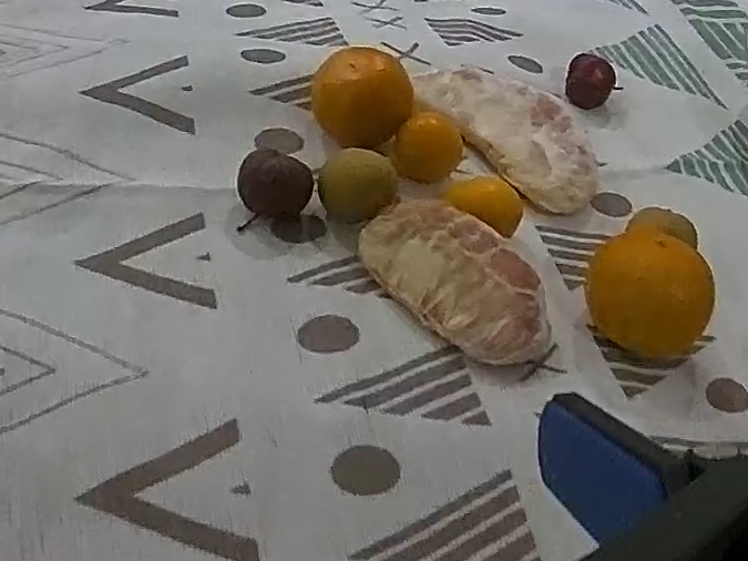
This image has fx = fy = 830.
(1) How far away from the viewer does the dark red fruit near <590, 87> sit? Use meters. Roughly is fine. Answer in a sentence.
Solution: From the lens, the dark red fruit near <590, 87> is about 0.35 meters away.
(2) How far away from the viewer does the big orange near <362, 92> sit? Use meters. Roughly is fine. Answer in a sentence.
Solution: From the lens, the big orange near <362, 92> is about 0.30 meters away.
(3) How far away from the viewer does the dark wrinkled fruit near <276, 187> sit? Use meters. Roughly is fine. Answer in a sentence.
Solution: From the lens, the dark wrinkled fruit near <276, 187> is about 0.27 meters away.
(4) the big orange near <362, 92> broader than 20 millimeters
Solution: Yes.
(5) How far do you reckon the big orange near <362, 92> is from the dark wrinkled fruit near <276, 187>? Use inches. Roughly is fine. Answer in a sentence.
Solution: The Euclidean distance from the big orange near <362, 92> to the dark wrinkled fruit near <276, 187> measures 2 inches.
